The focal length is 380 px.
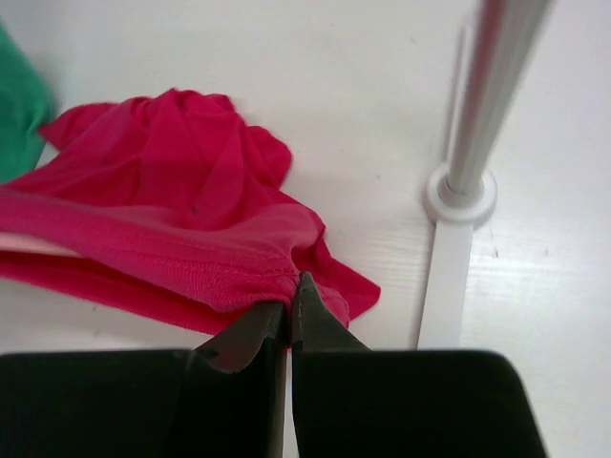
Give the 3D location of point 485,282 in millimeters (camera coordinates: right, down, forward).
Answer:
(148, 42, 312)

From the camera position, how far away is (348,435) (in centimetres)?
3.0

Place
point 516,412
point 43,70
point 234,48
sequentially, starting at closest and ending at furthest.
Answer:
point 516,412
point 234,48
point 43,70

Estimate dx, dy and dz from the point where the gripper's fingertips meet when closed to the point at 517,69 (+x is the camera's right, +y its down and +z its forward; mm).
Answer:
(92, -86, 4)

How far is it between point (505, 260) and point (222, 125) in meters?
0.294

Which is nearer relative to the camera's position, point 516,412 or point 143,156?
point 516,412

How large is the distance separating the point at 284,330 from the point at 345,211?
0.874 feet

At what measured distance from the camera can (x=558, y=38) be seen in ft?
1.143

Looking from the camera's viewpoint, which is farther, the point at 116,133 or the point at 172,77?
the point at 172,77

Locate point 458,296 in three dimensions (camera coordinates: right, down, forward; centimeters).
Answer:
(12.0, 5.1, 29.7)

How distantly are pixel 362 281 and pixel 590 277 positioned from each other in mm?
179

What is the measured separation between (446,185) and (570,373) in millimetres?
170

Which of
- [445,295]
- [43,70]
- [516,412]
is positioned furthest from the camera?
[43,70]

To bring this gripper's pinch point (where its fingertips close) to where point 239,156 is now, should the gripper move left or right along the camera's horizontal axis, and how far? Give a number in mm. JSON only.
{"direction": "left", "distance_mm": 62}

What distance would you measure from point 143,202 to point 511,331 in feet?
1.177

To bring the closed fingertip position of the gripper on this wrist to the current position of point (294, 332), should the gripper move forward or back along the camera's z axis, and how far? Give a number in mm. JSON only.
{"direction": "back", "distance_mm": 61}

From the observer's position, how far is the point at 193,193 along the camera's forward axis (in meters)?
0.376

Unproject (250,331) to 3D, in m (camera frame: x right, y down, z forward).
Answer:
(-0.013, 0.023, 0.087)

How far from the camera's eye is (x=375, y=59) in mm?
390

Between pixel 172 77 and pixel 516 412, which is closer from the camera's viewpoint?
pixel 516 412

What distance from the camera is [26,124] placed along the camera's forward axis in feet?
1.517

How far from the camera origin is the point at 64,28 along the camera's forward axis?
0.521 metres

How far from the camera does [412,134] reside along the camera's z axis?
360 mm

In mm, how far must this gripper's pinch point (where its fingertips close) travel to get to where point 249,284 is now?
23

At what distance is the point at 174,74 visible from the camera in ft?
1.479

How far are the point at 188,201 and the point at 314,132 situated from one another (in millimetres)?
145

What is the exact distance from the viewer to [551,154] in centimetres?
32.5
